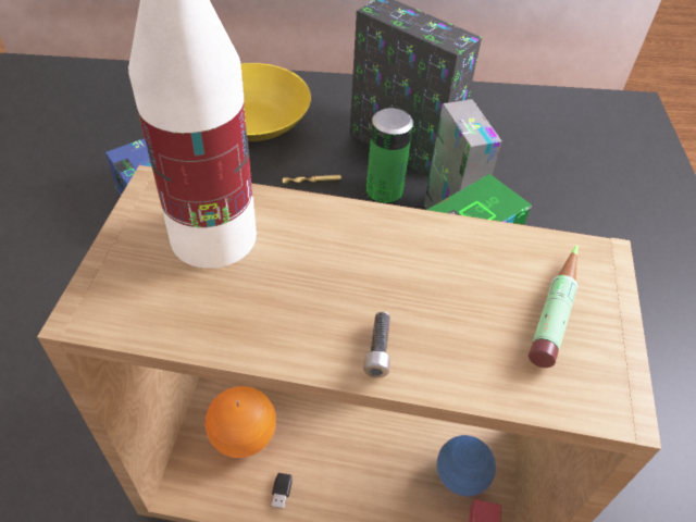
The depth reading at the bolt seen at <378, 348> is 39 cm.
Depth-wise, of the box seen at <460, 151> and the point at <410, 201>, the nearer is the box seen at <460, 151>.
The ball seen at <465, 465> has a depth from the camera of 61 cm.
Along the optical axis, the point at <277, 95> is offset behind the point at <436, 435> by 38 cm.
